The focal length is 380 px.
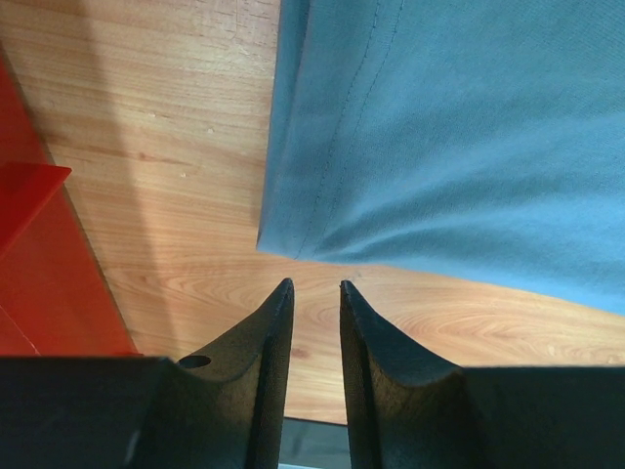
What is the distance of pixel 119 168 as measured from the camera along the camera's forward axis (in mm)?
153

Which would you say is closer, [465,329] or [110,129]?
[110,129]

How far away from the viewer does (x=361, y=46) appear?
110 mm

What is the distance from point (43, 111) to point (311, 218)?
10.6cm

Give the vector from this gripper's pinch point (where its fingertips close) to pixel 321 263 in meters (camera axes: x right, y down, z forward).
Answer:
(0.002, -0.008, 0.038)

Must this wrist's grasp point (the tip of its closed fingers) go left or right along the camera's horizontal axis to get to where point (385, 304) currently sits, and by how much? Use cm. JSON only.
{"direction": "right", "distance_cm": 3.7}

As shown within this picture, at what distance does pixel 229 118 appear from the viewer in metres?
0.135

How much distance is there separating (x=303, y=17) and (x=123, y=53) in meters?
0.059

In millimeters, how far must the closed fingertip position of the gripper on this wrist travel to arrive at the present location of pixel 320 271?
43

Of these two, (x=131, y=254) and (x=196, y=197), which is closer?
(x=196, y=197)

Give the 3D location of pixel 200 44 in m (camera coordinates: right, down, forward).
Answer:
(-0.037, -0.060, 0.117)

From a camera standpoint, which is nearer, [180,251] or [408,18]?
[408,18]

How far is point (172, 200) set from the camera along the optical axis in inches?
6.45

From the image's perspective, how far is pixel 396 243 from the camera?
16.5 cm

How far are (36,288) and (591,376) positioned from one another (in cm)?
16.1

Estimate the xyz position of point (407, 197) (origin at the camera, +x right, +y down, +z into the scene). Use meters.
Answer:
(0.035, -0.015, 0.149)

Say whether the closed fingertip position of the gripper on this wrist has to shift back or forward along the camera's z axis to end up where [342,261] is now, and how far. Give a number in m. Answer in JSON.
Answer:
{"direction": "forward", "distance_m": 0.022}

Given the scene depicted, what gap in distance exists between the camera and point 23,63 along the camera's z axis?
125 millimetres

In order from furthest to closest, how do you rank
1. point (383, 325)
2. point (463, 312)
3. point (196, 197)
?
1. point (463, 312)
2. point (196, 197)
3. point (383, 325)

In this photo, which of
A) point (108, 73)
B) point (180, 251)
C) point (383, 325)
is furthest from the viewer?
point (180, 251)

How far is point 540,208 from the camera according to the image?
0.495 ft

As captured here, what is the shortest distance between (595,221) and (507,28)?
0.093m

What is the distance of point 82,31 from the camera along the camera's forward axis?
0.382 ft

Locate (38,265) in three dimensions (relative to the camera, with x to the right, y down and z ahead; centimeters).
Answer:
(-10.2, 1.0, 13.7)

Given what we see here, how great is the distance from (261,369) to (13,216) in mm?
105

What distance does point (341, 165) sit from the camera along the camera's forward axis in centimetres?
14.1

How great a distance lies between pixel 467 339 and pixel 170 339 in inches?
7.41
